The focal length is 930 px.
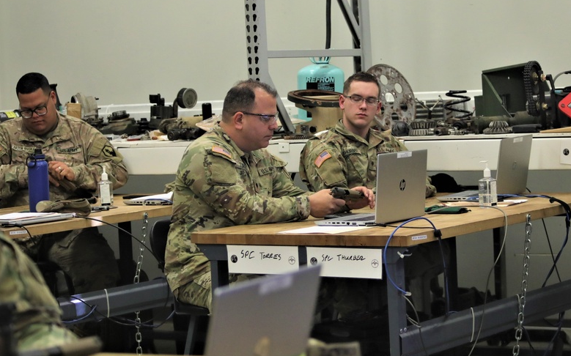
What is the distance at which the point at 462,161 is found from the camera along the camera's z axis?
479 centimetres

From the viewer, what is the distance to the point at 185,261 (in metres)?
3.74

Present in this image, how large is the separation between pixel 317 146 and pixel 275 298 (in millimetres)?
3218

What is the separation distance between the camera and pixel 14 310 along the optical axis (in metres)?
1.32

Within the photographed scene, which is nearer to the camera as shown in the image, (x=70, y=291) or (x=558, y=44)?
(x=70, y=291)

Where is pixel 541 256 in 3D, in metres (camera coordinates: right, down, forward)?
(1.57, 0.48, 5.73)

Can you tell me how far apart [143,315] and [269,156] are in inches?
71.9

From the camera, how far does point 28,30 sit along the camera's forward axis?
7.47 metres

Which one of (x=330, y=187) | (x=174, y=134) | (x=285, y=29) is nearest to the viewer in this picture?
(x=330, y=187)

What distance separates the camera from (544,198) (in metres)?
4.31

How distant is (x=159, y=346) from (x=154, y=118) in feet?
5.08

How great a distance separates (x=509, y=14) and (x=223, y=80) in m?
2.10

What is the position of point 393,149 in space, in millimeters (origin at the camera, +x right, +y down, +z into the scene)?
(554, -144, 4749)

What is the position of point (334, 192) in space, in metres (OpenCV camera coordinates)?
(0.20, 0.06, 3.79)

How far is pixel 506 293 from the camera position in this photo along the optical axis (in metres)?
5.54

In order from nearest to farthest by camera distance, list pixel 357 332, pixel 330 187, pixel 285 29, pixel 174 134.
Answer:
pixel 357 332
pixel 330 187
pixel 174 134
pixel 285 29

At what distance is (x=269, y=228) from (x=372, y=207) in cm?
70

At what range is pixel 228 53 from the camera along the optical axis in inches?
264

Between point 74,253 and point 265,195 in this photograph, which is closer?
point 265,195

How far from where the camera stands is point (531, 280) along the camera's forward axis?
5737mm

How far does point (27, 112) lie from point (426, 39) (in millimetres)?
2604

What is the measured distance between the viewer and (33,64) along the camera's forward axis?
7465mm

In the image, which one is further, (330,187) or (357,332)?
(330,187)
